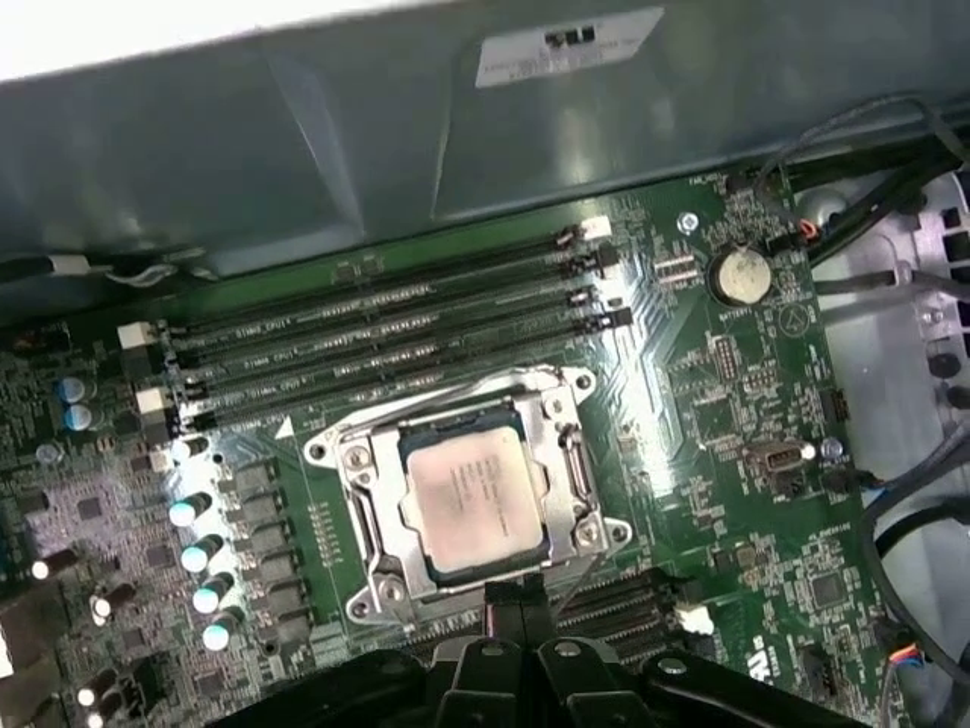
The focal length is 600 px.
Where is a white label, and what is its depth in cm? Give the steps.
Position in the image: (567, 46)
Endpoints: (479, 62), (651, 31)
Apparent span = √((651 − 479)² + (62 − 31)²) = 175 px
Real span ≈ 3.0 cm
Depth = focal length × real span / apparent span = 600 × 3.0 / 175 = 10.3 cm
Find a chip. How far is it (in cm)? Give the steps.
Position in the image: (473, 504)
Endpoints: (405, 516), (533, 484)
Apparent span = √((533 − 405)² + (516 − 484)²) = 132 px
Real span ≈ 4.4 cm
Depth = focal length × real span / apparent span = 600 × 4.4 / 132 = 20.0 cm
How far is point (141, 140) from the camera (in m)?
0.097
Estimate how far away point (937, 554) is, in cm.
24.6
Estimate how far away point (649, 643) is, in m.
0.212
